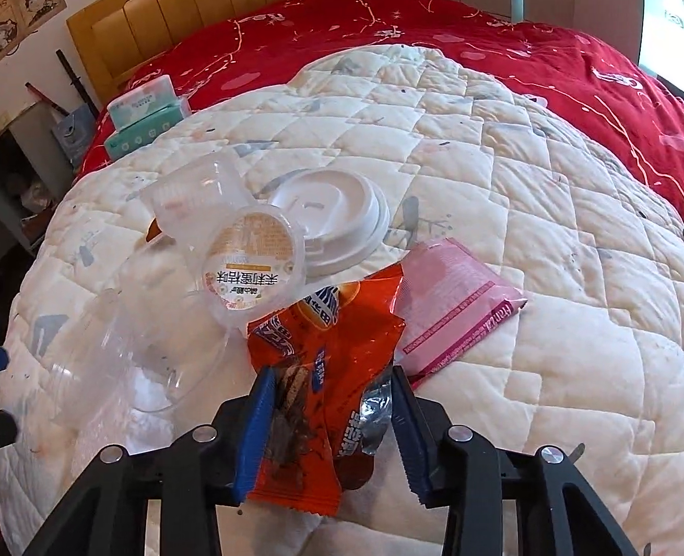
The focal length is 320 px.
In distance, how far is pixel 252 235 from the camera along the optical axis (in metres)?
0.175

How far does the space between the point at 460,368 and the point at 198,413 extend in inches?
5.27

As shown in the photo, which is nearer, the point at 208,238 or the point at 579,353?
the point at 579,353

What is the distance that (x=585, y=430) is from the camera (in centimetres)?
9.4

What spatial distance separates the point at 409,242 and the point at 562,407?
134mm

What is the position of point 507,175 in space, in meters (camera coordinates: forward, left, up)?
(0.240, -0.142, 0.088)

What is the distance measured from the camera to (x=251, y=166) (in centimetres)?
29.4

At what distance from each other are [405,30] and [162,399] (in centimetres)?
109.4

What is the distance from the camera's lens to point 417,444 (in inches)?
2.92

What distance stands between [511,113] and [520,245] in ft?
0.790

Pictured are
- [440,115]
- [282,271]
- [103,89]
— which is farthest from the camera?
[103,89]

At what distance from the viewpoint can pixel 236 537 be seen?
0.102m

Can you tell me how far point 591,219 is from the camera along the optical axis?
0.199 m

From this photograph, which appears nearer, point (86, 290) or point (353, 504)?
point (353, 504)

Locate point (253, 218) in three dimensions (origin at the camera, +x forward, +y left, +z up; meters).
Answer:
(0.176, 0.050, 0.034)

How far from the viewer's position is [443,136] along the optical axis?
296 mm

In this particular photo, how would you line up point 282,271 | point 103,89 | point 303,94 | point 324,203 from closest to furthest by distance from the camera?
point 282,271, point 324,203, point 303,94, point 103,89

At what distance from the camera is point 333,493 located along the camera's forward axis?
0.084 m

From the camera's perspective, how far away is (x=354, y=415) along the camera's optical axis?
9.3 centimetres

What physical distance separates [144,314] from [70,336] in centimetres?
7.7

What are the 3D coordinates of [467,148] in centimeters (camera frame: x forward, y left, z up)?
(27.1, -11.9, 12.3)

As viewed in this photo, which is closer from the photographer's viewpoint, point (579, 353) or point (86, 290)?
point (579, 353)

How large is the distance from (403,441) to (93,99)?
6.434 feet
